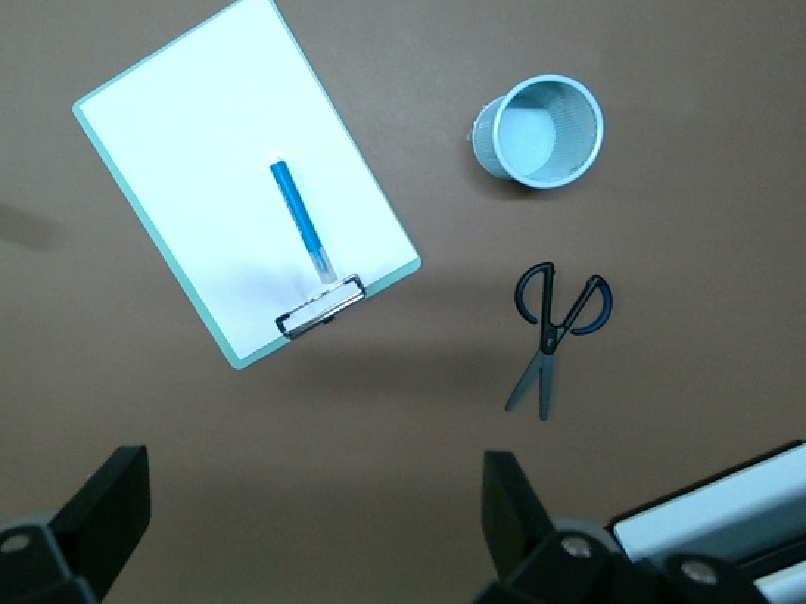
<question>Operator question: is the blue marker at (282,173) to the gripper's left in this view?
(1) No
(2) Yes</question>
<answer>2</answer>
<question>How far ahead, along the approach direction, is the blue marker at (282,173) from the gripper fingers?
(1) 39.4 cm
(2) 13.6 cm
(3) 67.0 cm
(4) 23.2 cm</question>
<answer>1</answer>
